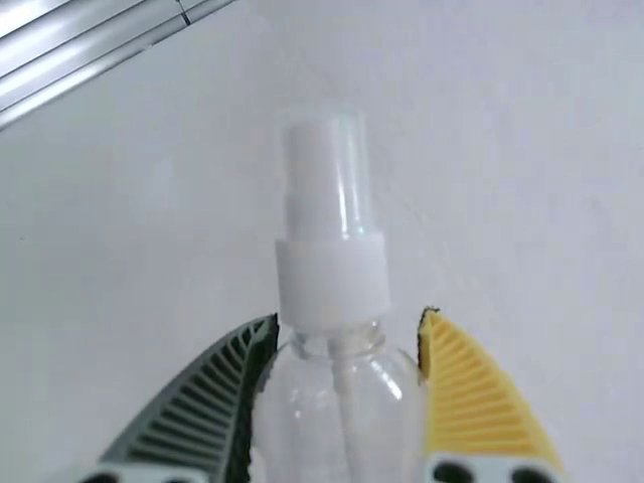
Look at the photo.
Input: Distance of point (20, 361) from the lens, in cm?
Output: 25.3 cm
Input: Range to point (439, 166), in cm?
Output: 27.5 cm
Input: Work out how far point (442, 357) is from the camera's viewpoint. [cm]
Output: 13.0 cm
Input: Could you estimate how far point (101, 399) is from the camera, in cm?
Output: 24.8 cm
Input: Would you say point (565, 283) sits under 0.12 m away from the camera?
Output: No
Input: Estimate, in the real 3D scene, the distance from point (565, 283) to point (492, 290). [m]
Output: 0.041 m
